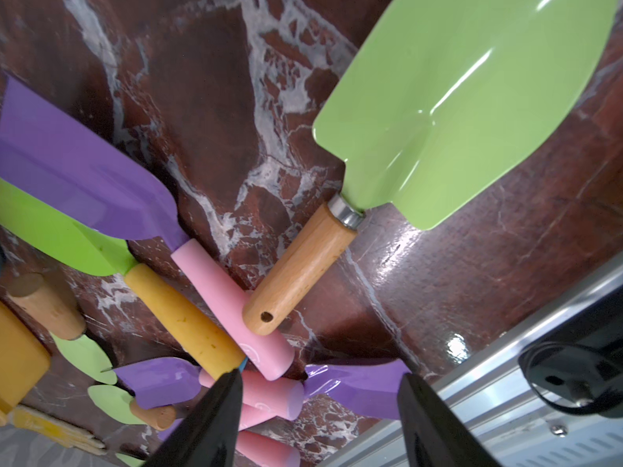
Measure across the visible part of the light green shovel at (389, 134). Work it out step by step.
True span: about 7.3 cm
Edges: (331, 95), (478, 193)
Apparent span = sqrt((478 - 331)^2 + (193 - 95)^2) = 177 px
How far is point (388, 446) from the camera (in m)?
0.267
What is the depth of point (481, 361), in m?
0.177
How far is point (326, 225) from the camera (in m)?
0.124
